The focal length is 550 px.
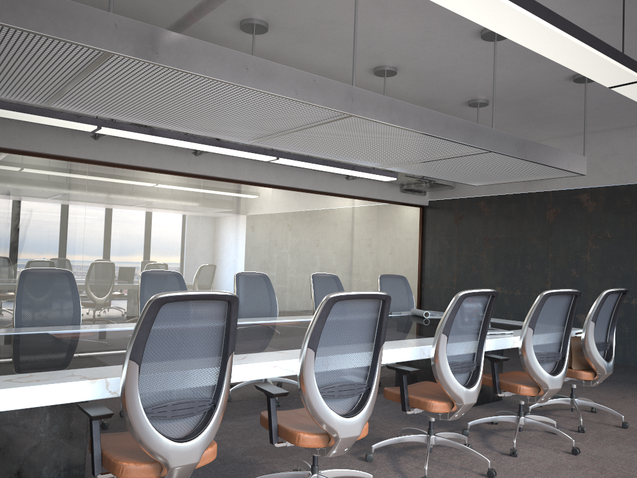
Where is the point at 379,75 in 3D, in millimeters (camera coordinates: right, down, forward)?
(651, -1753, 5923)

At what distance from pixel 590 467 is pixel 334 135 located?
118 inches

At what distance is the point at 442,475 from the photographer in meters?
3.42

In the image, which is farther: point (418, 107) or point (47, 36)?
point (418, 107)

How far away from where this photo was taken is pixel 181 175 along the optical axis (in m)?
7.59

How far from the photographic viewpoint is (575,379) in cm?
474

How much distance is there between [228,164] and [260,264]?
1.59 meters

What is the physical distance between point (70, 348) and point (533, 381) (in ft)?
10.5

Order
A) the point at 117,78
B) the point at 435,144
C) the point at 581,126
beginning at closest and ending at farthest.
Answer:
the point at 117,78 < the point at 435,144 < the point at 581,126

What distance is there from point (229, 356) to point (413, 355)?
163 centimetres

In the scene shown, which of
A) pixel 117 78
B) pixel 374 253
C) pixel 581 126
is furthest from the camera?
pixel 374 253

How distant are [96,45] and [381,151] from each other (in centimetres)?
287

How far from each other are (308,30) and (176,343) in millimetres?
3537

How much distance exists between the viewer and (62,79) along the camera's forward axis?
3269mm

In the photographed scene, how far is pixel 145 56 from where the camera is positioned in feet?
9.32

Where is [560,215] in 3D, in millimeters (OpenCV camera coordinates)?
(3753, -362, 8566)

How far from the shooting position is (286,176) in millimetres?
8572

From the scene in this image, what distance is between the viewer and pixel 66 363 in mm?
2723

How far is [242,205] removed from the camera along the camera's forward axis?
822cm

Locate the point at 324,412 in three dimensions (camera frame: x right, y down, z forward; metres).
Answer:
(0.03, 0.82, 2.62)

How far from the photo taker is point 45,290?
430 cm

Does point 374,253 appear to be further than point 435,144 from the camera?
Yes

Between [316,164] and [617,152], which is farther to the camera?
[617,152]
